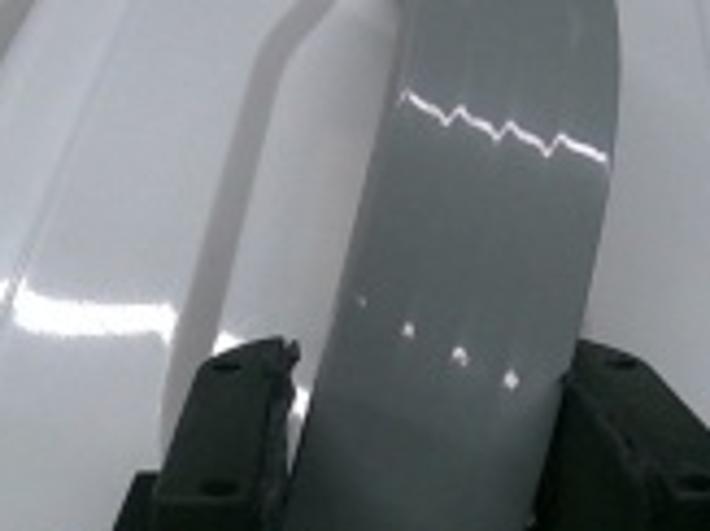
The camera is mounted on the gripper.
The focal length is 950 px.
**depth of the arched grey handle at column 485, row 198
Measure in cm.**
10.0cm

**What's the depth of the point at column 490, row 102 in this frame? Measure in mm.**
106mm

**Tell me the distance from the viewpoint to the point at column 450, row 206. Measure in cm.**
9.9cm

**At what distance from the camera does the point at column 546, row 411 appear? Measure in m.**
0.095m

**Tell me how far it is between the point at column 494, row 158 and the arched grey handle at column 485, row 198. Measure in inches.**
0.2in

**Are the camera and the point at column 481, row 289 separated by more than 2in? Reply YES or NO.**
YES

